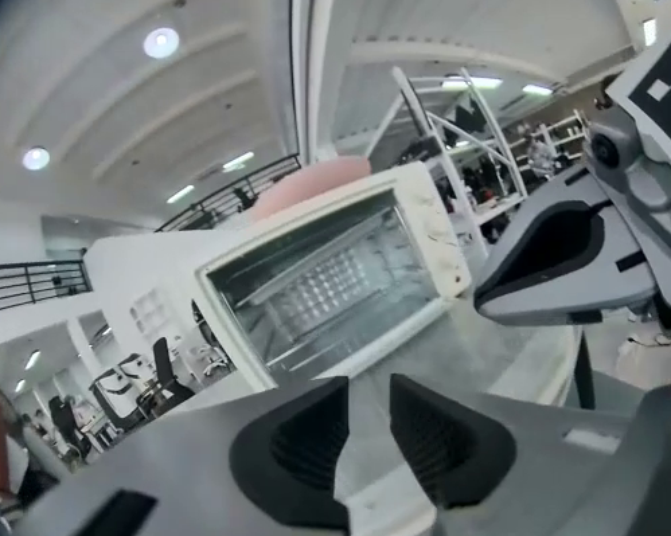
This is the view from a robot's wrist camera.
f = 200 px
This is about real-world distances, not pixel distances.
The distance of point (339, 403) from point (452, 402) is about 5.7 centimeters.
Measured from the camera, point (452, 402) is 6.1 centimeters away.
The z-distance from the camera to point (339, 403) is 9.4 centimeters.
Point (447, 308) sits 33.1 centimeters from the camera.
Point (316, 152) lies at roughly 301.4 centimeters from the camera.
The depth at point (260, 327) is 35.9 centimeters.
